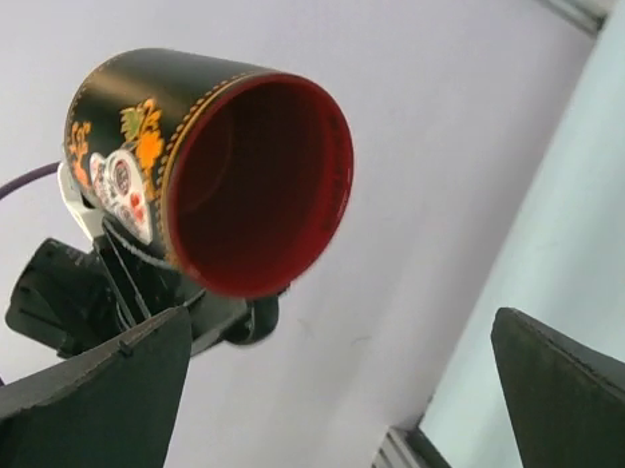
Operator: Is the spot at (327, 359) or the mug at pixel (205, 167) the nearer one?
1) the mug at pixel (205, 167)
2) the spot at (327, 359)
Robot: 1)
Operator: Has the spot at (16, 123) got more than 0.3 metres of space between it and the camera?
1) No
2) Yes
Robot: 2)
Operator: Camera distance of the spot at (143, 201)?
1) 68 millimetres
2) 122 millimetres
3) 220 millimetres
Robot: 3)
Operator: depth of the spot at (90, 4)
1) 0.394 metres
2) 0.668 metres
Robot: 2)
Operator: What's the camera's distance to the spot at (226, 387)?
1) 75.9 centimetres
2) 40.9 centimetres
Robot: 1)
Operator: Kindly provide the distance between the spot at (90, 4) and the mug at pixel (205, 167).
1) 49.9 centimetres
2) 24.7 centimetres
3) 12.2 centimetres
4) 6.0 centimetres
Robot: 1)
